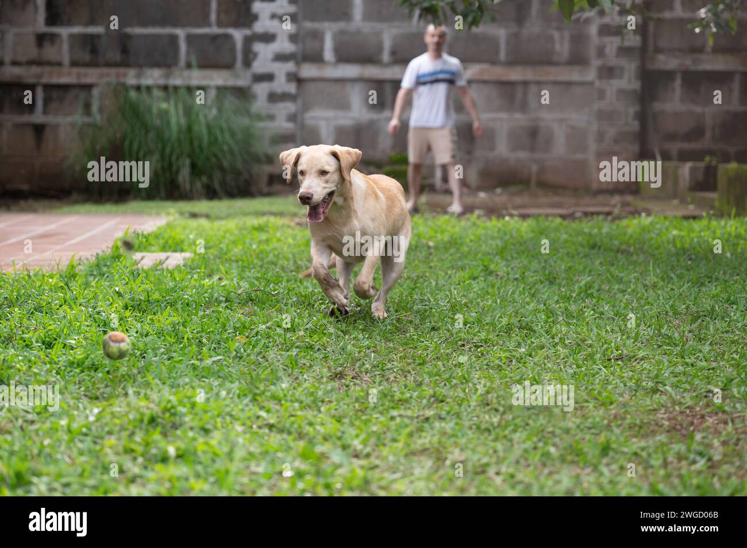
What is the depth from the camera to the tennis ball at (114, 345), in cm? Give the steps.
Edge pixels: (115, 331), (115, 360)
Physical size across the line of sight ≈ 12.7 cm
Apparent size = 360 - 331 = 29 px
Focal length ≈ 800 px
Depth = focal length × physical size / apparent size = 800 × 12.7 / 29 = 350.3 cm
